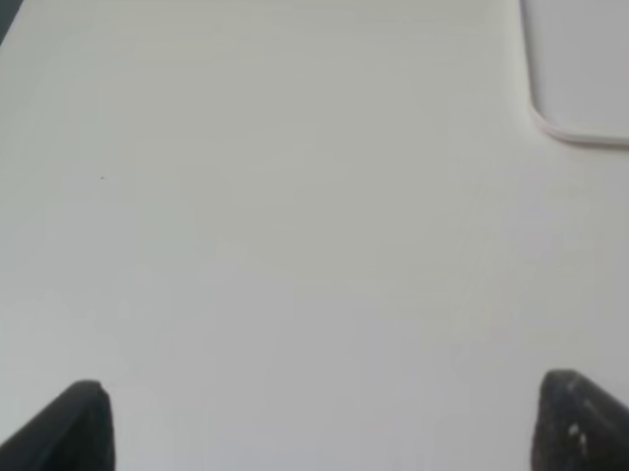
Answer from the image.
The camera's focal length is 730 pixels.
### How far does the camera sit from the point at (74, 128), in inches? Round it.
20in

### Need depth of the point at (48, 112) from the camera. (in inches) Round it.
21in

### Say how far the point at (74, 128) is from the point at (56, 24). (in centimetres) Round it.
13cm

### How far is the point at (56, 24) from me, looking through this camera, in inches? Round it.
23in

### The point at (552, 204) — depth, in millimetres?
478mm

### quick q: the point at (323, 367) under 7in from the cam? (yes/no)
no

